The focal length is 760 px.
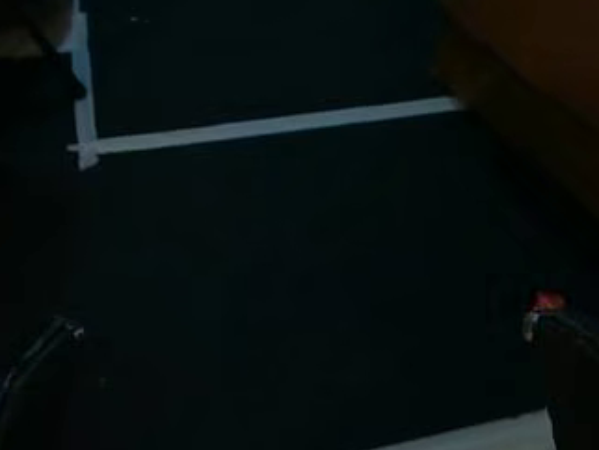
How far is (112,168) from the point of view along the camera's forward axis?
3.741 ft

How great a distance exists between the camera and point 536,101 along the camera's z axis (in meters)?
1.120

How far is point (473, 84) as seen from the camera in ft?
4.036

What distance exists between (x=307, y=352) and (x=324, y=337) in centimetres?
3.0

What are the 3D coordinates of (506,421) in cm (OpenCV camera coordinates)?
(23.5, 22.3, 87.6)

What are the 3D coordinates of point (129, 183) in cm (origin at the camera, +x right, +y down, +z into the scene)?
(-25.2, -6.2, 112.0)

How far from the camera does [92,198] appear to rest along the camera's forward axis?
3.601 feet

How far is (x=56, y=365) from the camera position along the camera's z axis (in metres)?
0.091

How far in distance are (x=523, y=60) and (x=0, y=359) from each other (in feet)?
3.567

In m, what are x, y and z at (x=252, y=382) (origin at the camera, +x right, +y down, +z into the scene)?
(-0.057, 0.187, 0.904)

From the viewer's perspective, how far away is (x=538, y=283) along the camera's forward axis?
100.8 centimetres

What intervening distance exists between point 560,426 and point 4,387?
7.0cm

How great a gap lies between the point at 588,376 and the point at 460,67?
3.937 ft

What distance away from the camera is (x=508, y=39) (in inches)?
43.17

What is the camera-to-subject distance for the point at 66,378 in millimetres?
94

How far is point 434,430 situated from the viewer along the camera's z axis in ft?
2.851
